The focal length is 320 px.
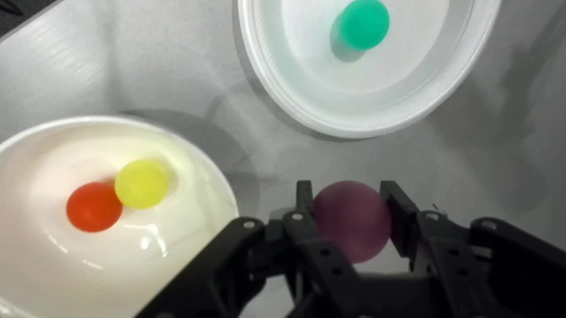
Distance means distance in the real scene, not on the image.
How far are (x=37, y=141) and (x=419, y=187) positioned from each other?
36.0cm

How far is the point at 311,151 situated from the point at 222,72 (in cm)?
11.4

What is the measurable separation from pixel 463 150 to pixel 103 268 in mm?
382

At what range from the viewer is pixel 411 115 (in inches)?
12.03

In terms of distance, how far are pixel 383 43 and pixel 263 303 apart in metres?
0.317

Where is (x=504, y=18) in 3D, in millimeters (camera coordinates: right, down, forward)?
(214, -138, 315)

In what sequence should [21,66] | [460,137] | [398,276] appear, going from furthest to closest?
[460,137] → [21,66] → [398,276]

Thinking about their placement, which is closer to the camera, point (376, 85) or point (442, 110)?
point (376, 85)

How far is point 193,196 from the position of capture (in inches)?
11.39

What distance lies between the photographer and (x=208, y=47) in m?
0.265

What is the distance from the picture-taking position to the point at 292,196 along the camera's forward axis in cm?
34.0

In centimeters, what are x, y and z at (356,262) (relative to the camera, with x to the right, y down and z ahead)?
(3.3, 4.6, 14.7)

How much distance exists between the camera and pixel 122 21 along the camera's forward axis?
243 mm

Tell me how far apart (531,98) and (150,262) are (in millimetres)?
434

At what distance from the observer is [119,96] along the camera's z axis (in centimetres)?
26.3

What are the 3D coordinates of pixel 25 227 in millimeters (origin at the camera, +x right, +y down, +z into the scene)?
(-185, 48, 232)

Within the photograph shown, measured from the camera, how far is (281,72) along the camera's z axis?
27.1 cm

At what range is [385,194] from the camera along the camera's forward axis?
161 mm

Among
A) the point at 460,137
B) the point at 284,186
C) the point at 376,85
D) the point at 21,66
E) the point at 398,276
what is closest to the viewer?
the point at 398,276

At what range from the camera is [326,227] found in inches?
5.82

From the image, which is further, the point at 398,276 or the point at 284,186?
the point at 284,186

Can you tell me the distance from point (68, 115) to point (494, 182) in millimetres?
459

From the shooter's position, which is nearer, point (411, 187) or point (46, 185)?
point (46, 185)
